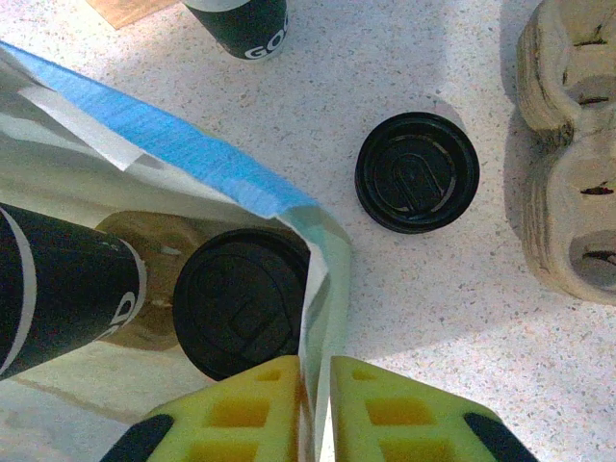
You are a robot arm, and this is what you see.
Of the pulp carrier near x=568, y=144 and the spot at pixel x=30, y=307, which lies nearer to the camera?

The spot at pixel x=30, y=307 is closer.

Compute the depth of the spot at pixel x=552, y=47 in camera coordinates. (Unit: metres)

The depth is 0.236 metres.

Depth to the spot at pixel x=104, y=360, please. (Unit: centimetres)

Close to 28.9 centimetres.

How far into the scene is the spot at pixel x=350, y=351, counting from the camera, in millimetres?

Depth: 315 millimetres.

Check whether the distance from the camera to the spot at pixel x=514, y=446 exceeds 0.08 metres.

no

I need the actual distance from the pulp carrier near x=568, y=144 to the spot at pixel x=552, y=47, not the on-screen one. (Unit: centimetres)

I get 6.2 centimetres.

